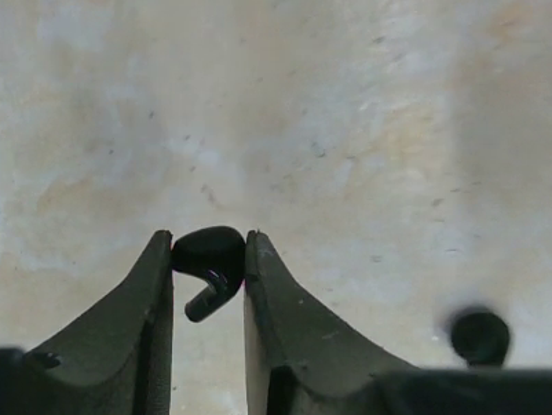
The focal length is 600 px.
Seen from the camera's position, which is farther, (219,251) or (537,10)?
(537,10)

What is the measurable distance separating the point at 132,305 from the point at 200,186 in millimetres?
105

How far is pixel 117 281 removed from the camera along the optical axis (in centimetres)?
20.7

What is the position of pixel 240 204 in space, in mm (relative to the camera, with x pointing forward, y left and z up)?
(204, 13, 1)

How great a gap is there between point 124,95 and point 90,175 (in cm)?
2.9

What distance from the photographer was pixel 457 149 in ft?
0.685

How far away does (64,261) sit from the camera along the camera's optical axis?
20.1 centimetres

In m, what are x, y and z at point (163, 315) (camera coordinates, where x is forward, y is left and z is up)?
(0.120, 0.023, -0.022)

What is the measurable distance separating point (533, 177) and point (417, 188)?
4.1 centimetres

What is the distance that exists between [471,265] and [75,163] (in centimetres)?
14.5

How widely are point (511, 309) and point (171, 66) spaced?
0.154 m

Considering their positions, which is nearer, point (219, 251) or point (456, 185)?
point (219, 251)

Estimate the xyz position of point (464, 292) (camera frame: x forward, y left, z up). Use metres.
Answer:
(0.229, -0.068, -0.031)

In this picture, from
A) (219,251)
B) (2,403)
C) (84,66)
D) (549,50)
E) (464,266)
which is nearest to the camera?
(2,403)

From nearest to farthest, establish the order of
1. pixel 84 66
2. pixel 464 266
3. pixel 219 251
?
1. pixel 219 251
2. pixel 84 66
3. pixel 464 266

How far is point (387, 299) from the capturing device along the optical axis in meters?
0.226

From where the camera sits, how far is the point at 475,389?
4.1 centimetres

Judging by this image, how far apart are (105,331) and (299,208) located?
128 millimetres

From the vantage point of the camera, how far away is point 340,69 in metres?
0.193

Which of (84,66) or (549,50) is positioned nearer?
(84,66)

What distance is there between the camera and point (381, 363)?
7.6 cm

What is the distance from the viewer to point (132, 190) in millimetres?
196

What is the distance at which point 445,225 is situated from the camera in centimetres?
21.8
